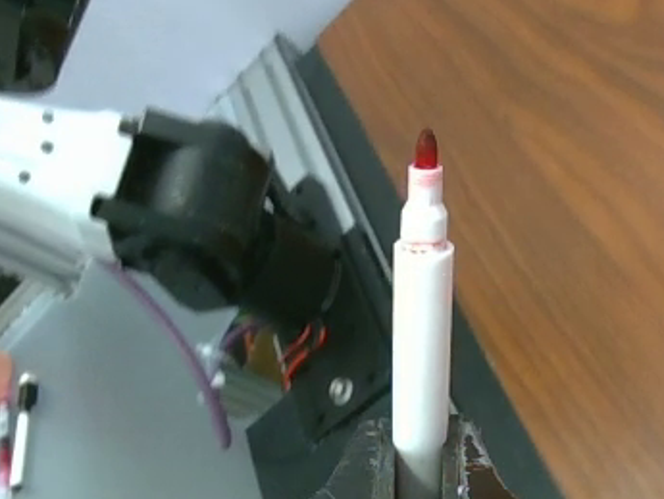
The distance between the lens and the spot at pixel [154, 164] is 15.9 in.
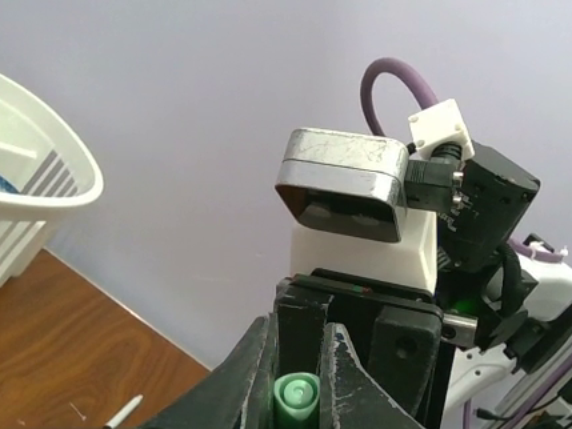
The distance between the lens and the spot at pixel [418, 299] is 7.6 in.
